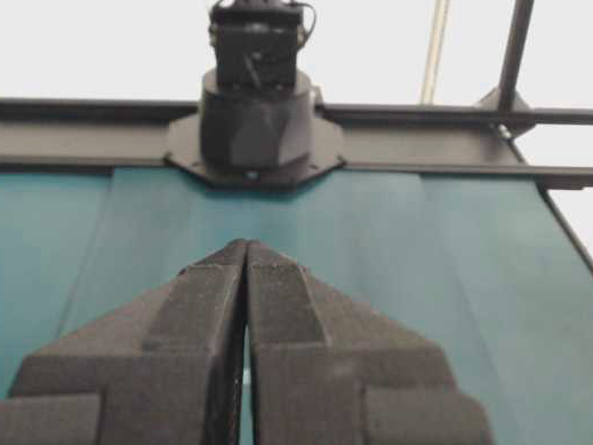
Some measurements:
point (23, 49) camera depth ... 1.366 meters
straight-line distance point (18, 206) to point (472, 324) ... 0.408 meters
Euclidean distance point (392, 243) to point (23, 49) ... 1.016 meters
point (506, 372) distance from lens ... 0.501 meters
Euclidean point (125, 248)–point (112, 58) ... 0.876 meters
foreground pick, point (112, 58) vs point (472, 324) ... point (472, 324)
